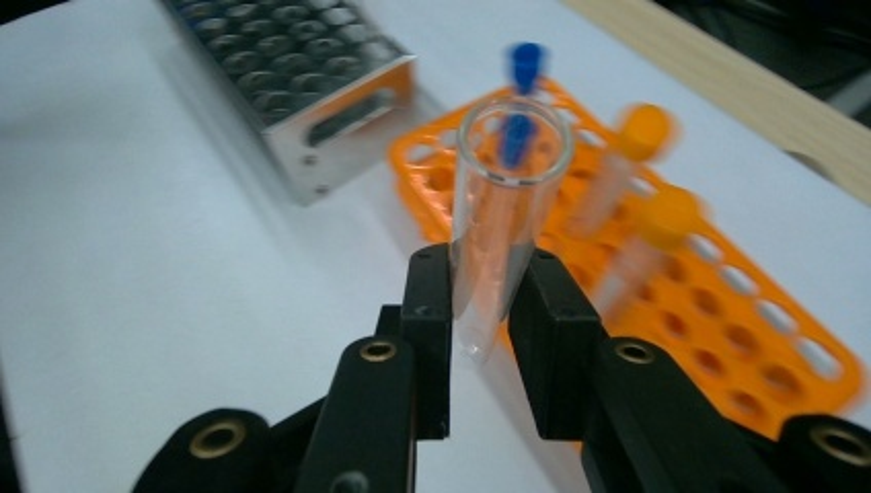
Would the orange-capped tube near (x=646, y=128) be right of centre in a horizontally flipped copy of this image?
[a] no
[b] yes
[a] no

If a horizontal line swept down the image from its top edge, which would it touch first, the orange cap near (x=672, y=210) or the orange-capped tube near (x=646, y=128)?
[a] the orange-capped tube
[b] the orange cap
[a] the orange-capped tube

If a printed copy of the photo were rotated by 180 degrees once, where would the orange-capped tube near (x=646, y=128) be, left or right?
[a] right
[b] left
[b] left

